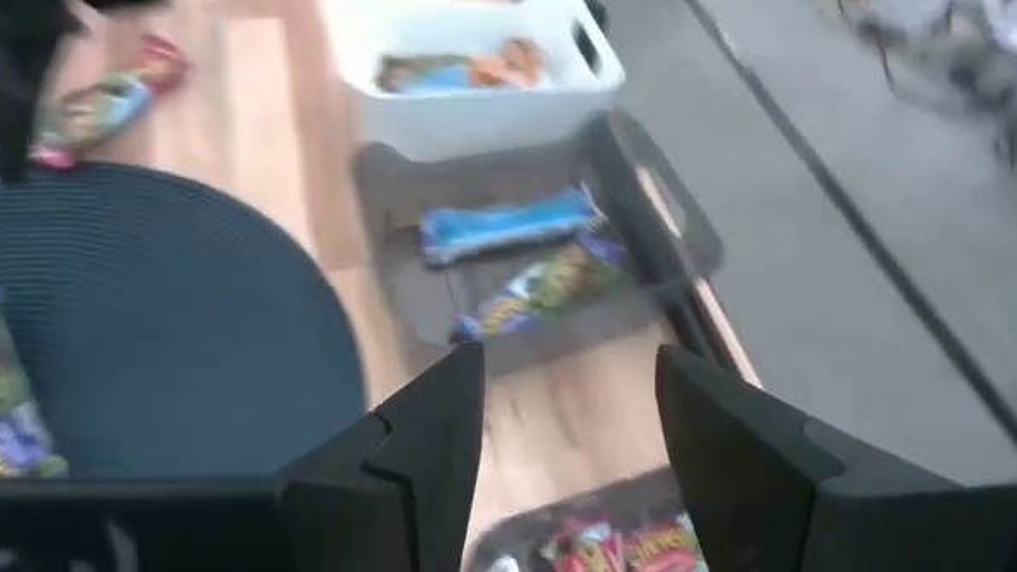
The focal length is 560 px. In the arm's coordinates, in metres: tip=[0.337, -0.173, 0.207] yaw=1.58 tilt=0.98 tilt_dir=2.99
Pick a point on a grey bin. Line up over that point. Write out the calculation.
Grey bin: pixel (655, 215)
Spot straight below the gripper: (445, 538)
Error right in the picture ≈ 0.122 m
Error up in the picture ≈ 0.196 m
Picture right, in the arm's axes = (cos(yaw), sin(yaw)) = (cos(1.58), sin(1.58)) = (-0.009, 1.000)
Picture up, in the arm's axes = (-sin(yaw), cos(yaw)) = (-1.000, -0.009)
Move = error right * picture right + error up * picture up = 0.122 * (-0.009, 1.000) + 0.196 * (-1.000, -0.009) = (-0.197, 0.120) m
New position = tip + move = (0.337, -0.173) + (-0.197, 0.120) = (0.140, -0.053) m
Length of the move = sqrt((-0.197)^2 + 0.120^2) = 0.231 m
Lined up already (within 0.02 m)? 0.231 >= 0.02, so no
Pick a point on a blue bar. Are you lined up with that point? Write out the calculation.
Blue bar: pixel (505, 222)
Spot straight below the gripper: (445, 538)
Error right in the picture ≈ 0.025 m
Error up in the picture ≈ 0.195 m
Picture right, in the arm's axes = (cos(yaw), sin(yaw)) = (cos(1.58), sin(1.58)) = (-0.009, 1.000)
Picture up, in the arm's axes = (-sin(yaw), cos(yaw)) = (-1.000, -0.009)
Move = error right * picture right + error up * picture up = 0.025 * (-0.009, 1.000) + 0.195 * (-1.000, -0.009) = (-0.195, 0.023) m
New position = tip + move = (0.337, -0.173) + (-0.195, 0.023) = (0.142, -0.150) m
Length of the move = sqrt((-0.195)^2 + 0.023^2) = 0.196 m
Lined up (within 0.02 m)? 0.196 >= 0.02, so no
